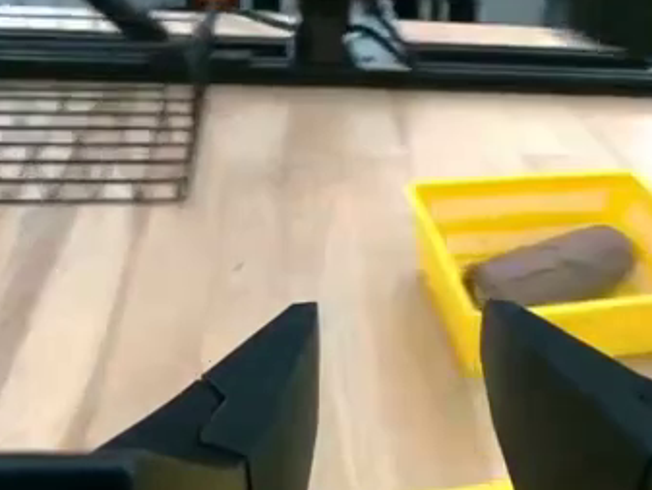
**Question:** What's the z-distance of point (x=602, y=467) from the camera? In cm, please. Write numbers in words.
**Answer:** Seven centimetres

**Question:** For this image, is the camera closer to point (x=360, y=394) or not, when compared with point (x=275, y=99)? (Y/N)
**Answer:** Y

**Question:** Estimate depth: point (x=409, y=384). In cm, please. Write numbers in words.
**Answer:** Thirty-three centimetres

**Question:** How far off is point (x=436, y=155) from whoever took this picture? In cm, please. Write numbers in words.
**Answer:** Fifty-two centimetres

